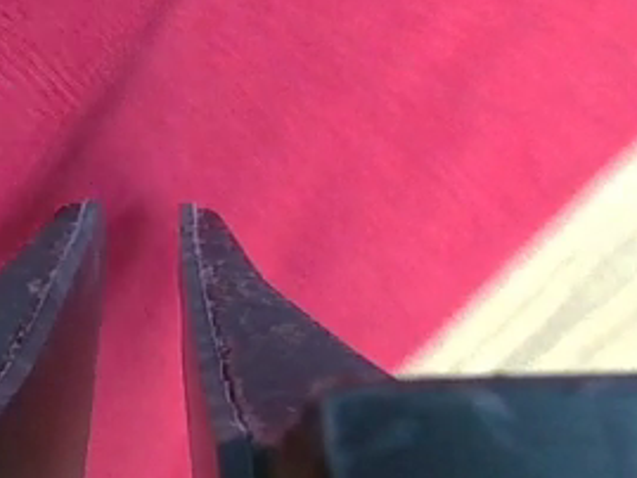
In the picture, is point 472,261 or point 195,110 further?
point 472,261

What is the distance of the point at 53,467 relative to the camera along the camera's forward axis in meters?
0.101

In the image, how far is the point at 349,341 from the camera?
203 millimetres

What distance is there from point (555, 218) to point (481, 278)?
0.80 inches

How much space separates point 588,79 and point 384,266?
0.057 m

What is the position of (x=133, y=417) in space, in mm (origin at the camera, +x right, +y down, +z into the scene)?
(-38, 37, 194)

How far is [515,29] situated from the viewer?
0.187m

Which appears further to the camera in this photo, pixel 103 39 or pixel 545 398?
pixel 103 39

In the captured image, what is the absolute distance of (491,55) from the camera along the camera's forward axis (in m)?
0.187

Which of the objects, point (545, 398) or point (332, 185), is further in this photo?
point (332, 185)

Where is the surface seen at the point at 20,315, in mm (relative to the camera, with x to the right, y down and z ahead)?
(-31, 8, 95)

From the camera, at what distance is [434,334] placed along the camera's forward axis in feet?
0.691

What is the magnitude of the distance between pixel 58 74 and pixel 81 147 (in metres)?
0.015

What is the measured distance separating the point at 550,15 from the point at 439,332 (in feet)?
0.233

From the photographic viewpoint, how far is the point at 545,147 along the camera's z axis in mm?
201

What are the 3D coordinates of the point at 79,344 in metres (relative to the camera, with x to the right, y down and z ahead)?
(-0.033, 0.014, 0.126)

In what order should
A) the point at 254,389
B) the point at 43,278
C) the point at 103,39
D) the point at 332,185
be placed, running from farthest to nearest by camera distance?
1. the point at 332,185
2. the point at 103,39
3. the point at 43,278
4. the point at 254,389

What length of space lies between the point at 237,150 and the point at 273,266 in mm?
26

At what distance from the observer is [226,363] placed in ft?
0.279

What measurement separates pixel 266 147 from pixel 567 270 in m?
0.079

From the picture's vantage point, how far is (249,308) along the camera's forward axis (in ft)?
0.327

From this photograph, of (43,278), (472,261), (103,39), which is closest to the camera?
(43,278)

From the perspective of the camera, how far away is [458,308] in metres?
0.211
